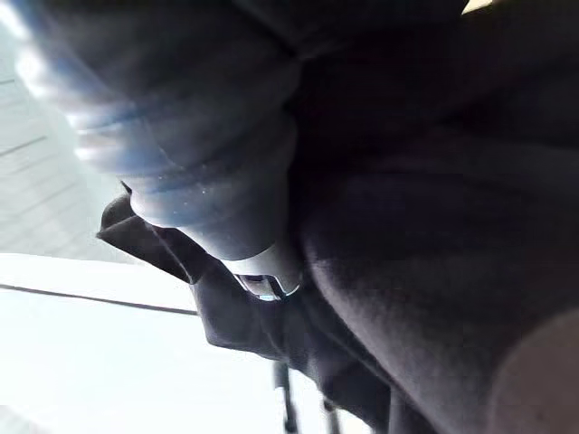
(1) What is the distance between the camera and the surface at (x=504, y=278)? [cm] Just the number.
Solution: 6.8
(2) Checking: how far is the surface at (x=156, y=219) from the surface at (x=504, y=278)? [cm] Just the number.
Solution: 8.7
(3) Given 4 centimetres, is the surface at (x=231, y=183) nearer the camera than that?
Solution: no
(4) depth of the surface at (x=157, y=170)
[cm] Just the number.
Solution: 5.9
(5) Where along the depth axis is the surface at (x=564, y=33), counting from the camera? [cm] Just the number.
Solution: 6.9
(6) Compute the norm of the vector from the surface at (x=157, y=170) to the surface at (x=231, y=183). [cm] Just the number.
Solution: 1.6
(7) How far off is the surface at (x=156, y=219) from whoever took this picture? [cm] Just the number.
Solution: 6.6
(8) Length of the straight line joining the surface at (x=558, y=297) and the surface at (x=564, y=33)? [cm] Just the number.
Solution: 6.9
